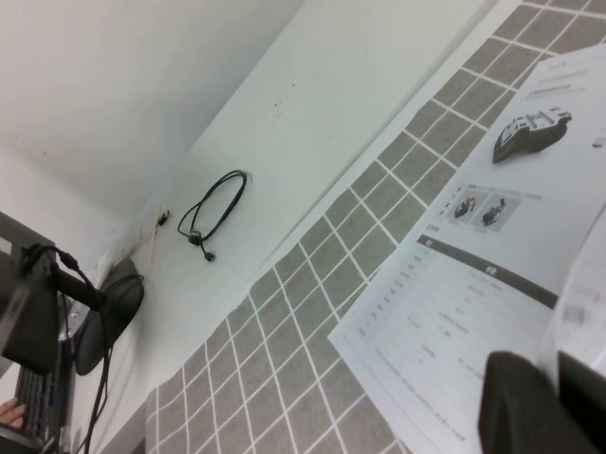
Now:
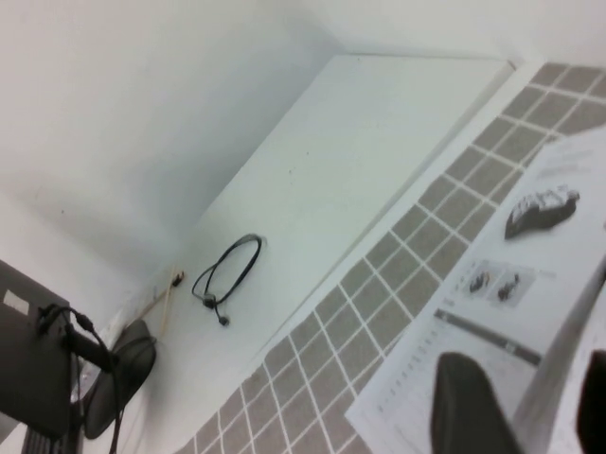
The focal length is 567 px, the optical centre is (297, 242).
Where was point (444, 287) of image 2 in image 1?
[429, 213]
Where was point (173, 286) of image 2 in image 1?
[159, 225]
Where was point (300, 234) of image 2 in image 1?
[286, 167]
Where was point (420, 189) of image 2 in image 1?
[408, 116]
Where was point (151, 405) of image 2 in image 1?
[140, 340]
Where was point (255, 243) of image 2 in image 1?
[240, 179]
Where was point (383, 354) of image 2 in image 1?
[367, 280]
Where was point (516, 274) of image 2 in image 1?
[502, 198]
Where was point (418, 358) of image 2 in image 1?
[401, 283]
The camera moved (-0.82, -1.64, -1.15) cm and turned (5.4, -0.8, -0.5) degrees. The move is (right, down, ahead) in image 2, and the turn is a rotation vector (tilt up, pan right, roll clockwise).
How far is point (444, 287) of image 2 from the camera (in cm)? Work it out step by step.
Same point in image 1: (429, 213)
Lens distortion: small
Without the rotation = (429, 213) rotated by (-5.4, 0.8, 0.5) degrees = (437, 268)
Parallax in y = 268 - 287 = -19 px
Pixels from centre = 268 - 242 = 26 px
Depth = (focal length · move down - pixels from centre · move ahead) / parallax = (567 · (-1.64) - 26 · (-1.15)) / (-19) = (-929.88 - (-29.9)) / (-19) = -899.98 / (-19) = 47.4 cm
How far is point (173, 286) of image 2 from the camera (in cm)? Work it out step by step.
Same point in image 1: (159, 225)
Lens distortion: small
Without the rotation = (159, 225) rotated by (-5.4, 0.8, 0.5) degrees = (167, 277)
Parallax in y = 277 - 286 = -9 px, too small to triangulate
Estimated depth ≈ 103.6 cm
